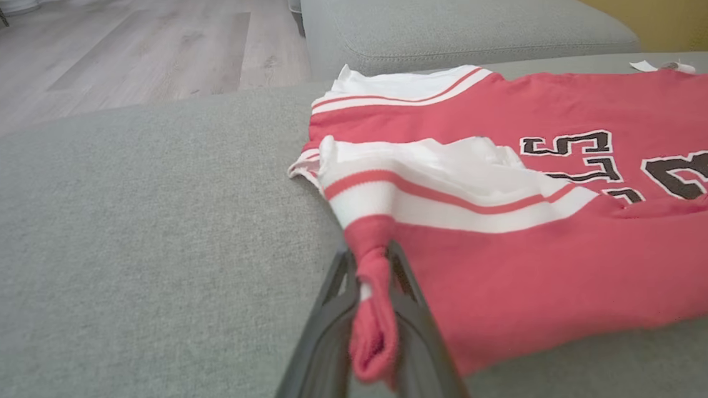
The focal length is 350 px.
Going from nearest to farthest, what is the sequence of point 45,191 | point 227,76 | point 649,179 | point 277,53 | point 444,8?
point 649,179
point 45,191
point 444,8
point 227,76
point 277,53

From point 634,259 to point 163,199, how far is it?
249 mm

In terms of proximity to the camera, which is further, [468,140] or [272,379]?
[468,140]

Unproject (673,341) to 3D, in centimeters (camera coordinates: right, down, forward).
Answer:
(13.5, 6.0, 13.3)

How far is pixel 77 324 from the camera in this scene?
0.506ft

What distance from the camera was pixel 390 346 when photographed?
0.223ft

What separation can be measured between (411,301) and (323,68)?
2.251ft

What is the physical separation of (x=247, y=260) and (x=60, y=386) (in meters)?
0.088

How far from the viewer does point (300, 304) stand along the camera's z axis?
15.5 centimetres

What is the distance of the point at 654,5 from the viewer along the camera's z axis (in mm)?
610

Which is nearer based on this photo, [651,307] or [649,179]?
[651,307]

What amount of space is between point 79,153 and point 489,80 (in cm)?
33.2

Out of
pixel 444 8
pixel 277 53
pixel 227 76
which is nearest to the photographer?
pixel 444 8

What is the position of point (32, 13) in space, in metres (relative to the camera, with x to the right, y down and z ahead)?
(-2.088, -1.205, 2.306)

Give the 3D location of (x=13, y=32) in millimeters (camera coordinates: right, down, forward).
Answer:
(-1910, -936, 1980)

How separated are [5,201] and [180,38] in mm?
1765

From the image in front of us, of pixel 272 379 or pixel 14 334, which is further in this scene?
pixel 14 334

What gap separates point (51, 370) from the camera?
13.9 cm

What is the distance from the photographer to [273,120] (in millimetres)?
290

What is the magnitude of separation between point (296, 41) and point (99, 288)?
1.648 meters

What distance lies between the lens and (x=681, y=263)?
0.452 feet

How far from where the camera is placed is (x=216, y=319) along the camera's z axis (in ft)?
0.498

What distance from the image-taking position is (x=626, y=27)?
2.017 ft
